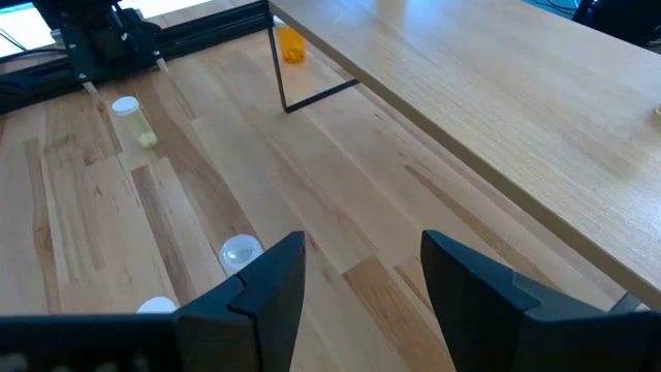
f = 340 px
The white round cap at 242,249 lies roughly 17.0 cm from the fingertips.
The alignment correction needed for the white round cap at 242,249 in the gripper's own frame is 8.3 cm to the left and 7.8 cm down.
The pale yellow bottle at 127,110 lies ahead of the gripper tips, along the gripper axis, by 28.0 cm.
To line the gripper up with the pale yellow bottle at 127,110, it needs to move 24.5 cm to the left.
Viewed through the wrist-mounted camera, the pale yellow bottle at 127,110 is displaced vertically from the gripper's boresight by 0.7 cm up.
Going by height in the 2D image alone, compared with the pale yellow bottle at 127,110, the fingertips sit lower.
